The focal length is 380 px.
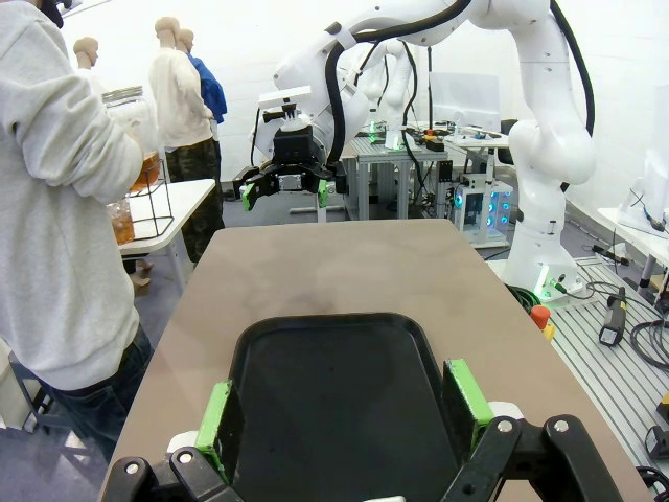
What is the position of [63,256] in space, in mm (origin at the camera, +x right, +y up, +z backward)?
(-386, 19, -424)

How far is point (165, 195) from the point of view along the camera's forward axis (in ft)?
3.721

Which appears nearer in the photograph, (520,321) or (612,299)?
(520,321)

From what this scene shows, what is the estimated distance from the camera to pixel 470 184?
2.681 m

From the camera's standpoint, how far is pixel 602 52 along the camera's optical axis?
2303mm

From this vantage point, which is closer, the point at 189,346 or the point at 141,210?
the point at 189,346

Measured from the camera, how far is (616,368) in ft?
2.008

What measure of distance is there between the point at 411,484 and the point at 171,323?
1.435 feet

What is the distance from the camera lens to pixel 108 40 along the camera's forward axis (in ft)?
9.937

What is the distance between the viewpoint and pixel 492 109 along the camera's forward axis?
2145mm

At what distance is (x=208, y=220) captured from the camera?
224.1 cm

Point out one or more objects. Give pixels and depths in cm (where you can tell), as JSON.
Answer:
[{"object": "drink", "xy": [147, 173]}, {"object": "tray", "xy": [340, 409], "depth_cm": 42.5}]

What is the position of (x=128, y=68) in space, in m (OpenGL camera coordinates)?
(-2.339, 2.210, -3.249)

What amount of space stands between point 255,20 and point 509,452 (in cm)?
435.0

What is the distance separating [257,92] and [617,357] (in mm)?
4054

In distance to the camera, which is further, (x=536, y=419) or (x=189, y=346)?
(x=189, y=346)

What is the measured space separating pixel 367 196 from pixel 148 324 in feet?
5.161

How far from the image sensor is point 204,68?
7.387ft
